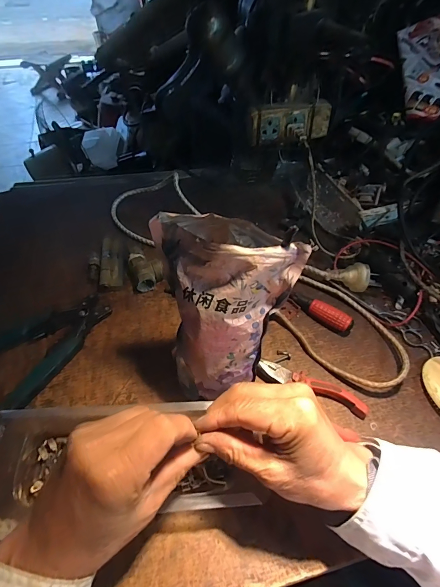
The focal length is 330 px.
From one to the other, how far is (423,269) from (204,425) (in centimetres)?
39.0

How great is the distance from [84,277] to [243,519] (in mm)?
347

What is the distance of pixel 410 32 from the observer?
604mm

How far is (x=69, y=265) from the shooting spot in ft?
1.51

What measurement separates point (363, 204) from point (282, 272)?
364 millimetres

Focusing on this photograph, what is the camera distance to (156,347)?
39.7cm

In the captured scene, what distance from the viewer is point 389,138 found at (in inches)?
22.05

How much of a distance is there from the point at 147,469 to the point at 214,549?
0.14 m

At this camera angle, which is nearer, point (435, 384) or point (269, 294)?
point (269, 294)

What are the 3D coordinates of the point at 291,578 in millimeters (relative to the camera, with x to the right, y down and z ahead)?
(59, 237, 270)

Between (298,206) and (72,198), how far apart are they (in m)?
0.39

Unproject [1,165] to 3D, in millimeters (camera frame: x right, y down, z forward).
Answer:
(-1441, -846, 2188)

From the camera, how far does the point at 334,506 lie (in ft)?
0.79

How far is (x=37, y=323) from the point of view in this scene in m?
0.39

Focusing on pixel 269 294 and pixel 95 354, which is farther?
pixel 95 354

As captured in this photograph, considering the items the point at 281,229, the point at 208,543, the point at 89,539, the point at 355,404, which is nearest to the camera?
the point at 89,539

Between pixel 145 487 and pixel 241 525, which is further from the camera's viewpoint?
pixel 241 525

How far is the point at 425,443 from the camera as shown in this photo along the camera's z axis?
34.7 centimetres

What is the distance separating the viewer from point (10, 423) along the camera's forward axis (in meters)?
0.30

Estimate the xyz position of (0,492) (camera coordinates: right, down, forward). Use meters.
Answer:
(-0.178, 0.161, 0.266)

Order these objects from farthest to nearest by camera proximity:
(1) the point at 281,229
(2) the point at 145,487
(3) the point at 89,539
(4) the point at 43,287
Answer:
(1) the point at 281,229 > (4) the point at 43,287 > (2) the point at 145,487 > (3) the point at 89,539

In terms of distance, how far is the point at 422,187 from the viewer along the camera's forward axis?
54.1cm

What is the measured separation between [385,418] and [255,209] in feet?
1.28
